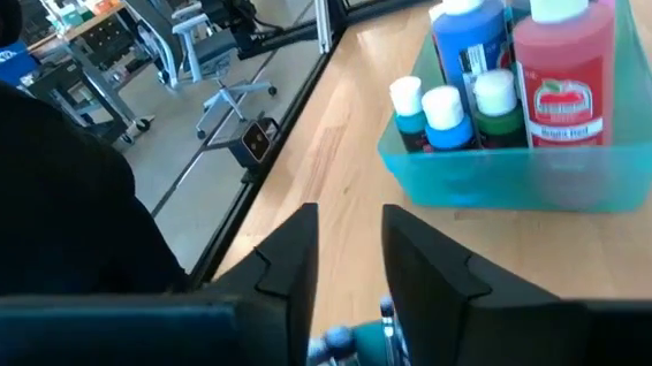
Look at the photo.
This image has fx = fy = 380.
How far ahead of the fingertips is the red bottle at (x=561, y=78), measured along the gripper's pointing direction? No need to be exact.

about 12 cm

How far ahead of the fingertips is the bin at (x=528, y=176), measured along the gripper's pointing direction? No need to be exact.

about 14 cm

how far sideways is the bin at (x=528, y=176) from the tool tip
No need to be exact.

right by 14 cm

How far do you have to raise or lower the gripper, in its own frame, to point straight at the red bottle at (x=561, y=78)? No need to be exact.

up by 2 cm

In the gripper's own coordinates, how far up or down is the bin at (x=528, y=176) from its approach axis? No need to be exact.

down by 5 cm

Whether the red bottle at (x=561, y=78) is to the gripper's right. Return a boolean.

true

